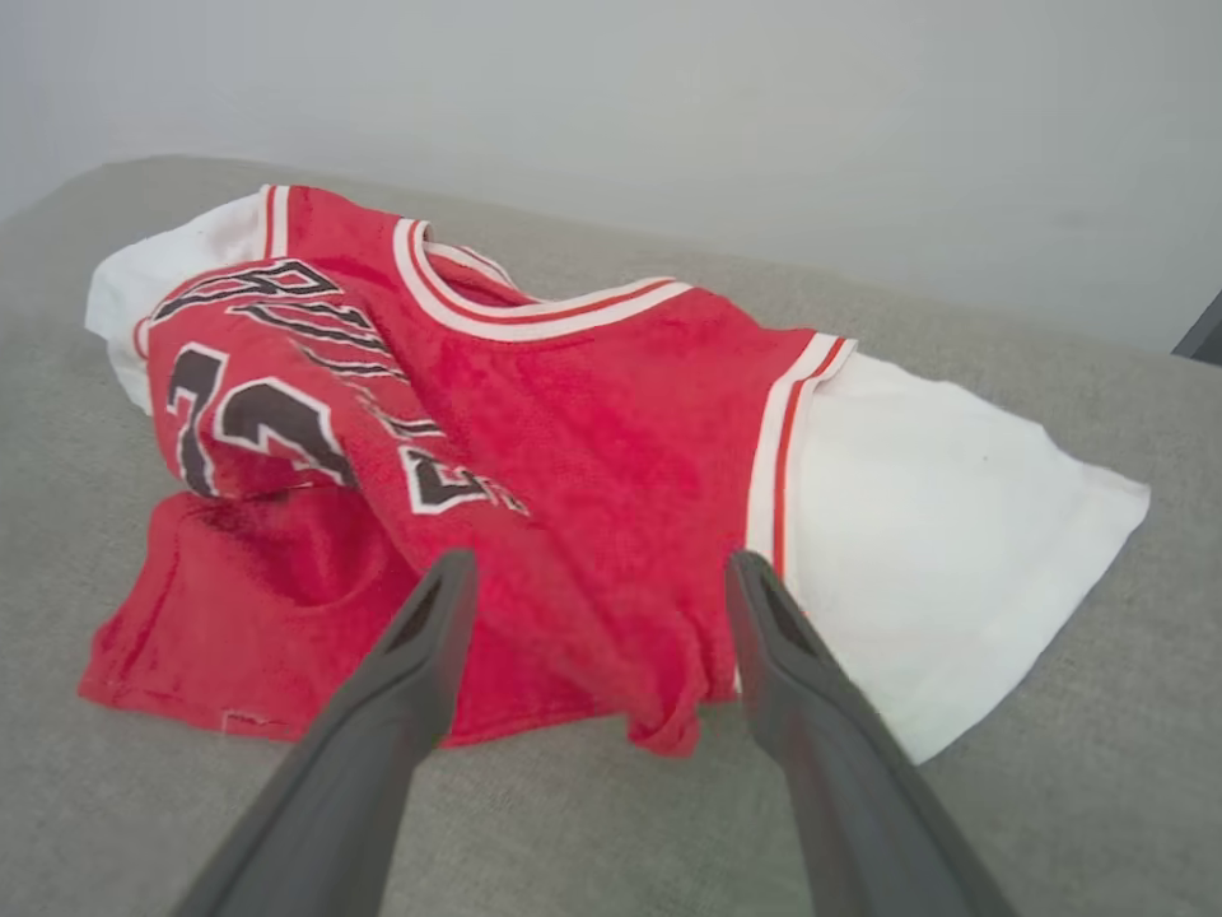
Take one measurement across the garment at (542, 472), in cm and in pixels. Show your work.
Real size ≈ 33.1 cm
Edge pixels: (164, 456), (1146, 498)
Size in pixels = √((1146 − 164)² + (498 − 456)²) = 983 px
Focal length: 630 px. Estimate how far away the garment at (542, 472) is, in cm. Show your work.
Distance from the camera = focal length × real size ÷ size in pixels = 630 × 33.1 ÷ 983 = 21.2 cm
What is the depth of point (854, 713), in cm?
7.3
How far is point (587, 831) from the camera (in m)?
0.174
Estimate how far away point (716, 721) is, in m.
0.185
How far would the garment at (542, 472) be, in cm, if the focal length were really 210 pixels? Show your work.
Distance from the camera = focal length × real size ÷ size in pixels = 210 × 33.1 ÷ 983 = 7.1 cm
